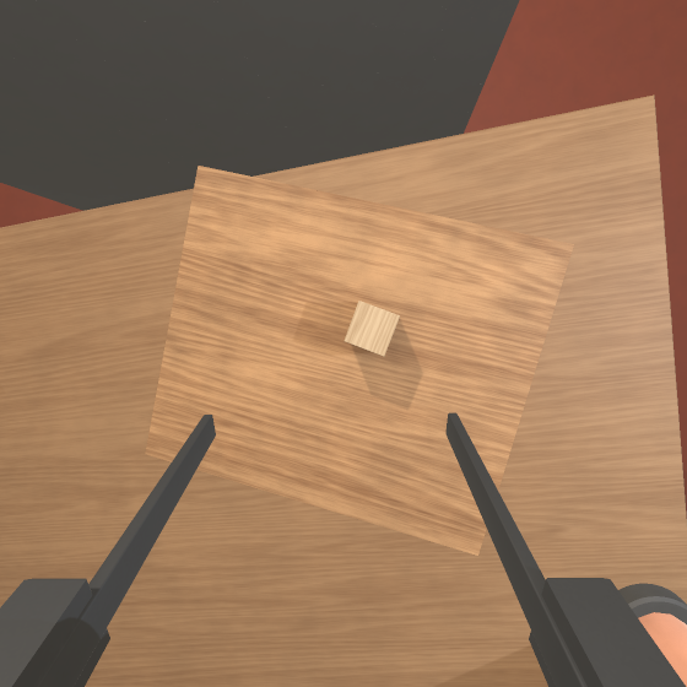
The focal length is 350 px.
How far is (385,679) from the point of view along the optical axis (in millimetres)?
421

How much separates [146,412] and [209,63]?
0.633 m

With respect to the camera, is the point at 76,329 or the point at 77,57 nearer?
the point at 76,329

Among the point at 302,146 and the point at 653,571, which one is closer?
the point at 653,571

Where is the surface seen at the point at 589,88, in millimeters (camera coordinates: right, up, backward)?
(828, 857, -1176)

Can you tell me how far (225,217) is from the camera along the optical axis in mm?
398

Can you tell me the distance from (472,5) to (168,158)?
784mm

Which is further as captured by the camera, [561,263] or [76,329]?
[76,329]

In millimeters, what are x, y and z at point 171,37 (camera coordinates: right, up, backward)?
(-283, 503, -574)

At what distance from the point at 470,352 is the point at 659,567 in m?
0.303

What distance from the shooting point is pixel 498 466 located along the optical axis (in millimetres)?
383

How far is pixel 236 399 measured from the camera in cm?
41.5

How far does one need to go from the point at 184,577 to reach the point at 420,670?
30.8 centimetres

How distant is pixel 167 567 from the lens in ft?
1.464

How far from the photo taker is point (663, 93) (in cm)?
115.1

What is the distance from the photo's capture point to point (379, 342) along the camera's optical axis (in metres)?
0.345

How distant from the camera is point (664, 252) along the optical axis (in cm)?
34.6

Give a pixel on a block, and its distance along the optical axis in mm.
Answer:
[372,328], 345 mm
